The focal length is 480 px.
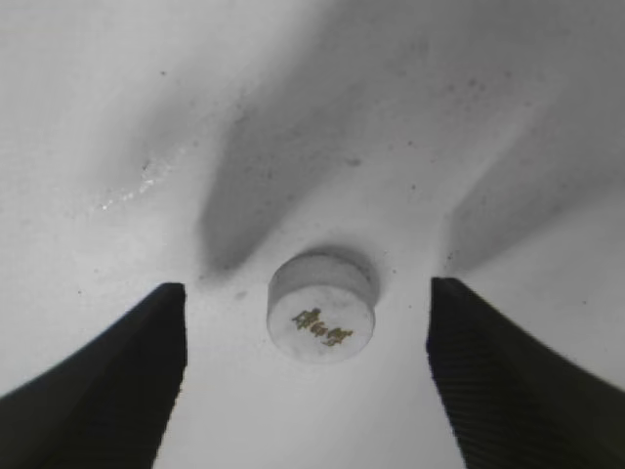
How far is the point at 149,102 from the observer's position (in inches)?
4.24

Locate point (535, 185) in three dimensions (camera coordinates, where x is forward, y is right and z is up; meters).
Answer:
(0.112, 0.051, 0.007)

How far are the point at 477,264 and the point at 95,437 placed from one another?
0.307ft

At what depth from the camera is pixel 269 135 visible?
11.0cm

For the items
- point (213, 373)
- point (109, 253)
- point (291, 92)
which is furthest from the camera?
point (213, 373)

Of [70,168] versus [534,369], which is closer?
[534,369]

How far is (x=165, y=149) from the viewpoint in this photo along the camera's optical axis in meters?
0.11

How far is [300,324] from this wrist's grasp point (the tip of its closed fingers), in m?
0.008

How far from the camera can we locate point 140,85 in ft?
0.35

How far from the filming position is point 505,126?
0.11 meters

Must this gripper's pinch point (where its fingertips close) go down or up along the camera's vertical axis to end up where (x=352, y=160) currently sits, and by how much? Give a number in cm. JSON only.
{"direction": "up", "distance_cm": 3.9}

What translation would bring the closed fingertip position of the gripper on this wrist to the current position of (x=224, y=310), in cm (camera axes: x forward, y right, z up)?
(1.7, -2.5, -0.2)

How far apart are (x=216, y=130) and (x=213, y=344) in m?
0.07

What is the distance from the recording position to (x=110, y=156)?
11.5 centimetres

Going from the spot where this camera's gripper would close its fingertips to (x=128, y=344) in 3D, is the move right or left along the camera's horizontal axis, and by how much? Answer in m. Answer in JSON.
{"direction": "left", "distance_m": 0.033}

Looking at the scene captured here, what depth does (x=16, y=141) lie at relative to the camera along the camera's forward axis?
115 millimetres

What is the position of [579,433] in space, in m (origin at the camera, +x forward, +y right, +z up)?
(0.061, 0.034, -0.028)

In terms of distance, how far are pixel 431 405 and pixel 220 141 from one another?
0.11 meters

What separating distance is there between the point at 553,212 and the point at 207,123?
0.277 feet

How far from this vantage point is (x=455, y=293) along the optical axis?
0.352 feet

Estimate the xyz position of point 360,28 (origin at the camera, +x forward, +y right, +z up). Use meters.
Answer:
(0.097, 0.009, 0.038)

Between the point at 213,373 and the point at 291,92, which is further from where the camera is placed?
the point at 213,373

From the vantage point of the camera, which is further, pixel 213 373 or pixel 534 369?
pixel 213 373

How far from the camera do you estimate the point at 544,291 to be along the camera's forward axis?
5.02 inches

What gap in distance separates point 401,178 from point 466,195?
1.6 cm

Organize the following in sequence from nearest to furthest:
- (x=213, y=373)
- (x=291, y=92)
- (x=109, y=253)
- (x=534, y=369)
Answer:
(x=534, y=369), (x=291, y=92), (x=109, y=253), (x=213, y=373)

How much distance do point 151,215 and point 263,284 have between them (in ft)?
0.11
